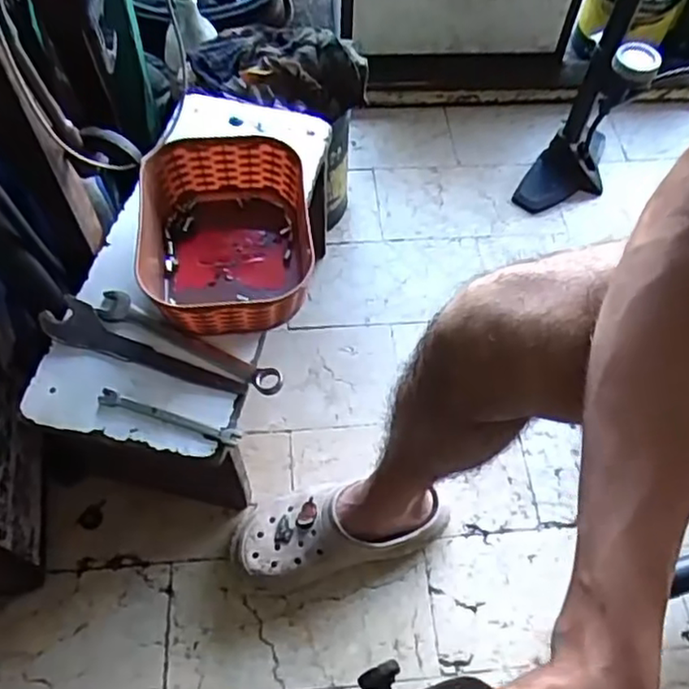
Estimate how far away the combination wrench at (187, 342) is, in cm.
63.4
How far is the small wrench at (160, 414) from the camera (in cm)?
59.2
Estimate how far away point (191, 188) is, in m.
0.620
